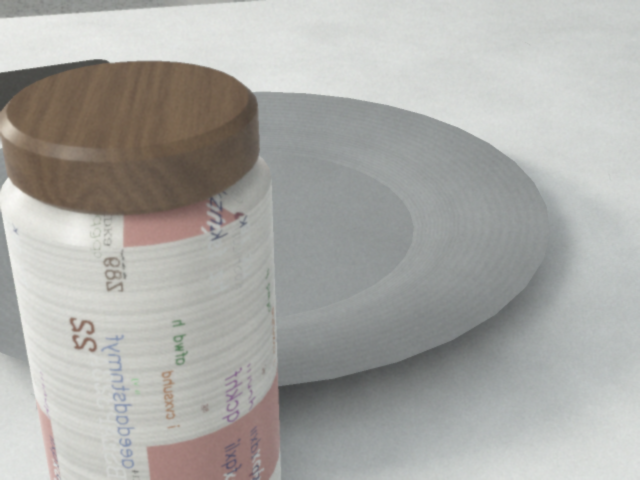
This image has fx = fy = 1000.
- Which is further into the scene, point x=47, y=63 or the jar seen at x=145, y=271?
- Point x=47, y=63.
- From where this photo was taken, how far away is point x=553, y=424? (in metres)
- 0.307 m.
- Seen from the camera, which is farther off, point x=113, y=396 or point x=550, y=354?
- Point x=550, y=354.
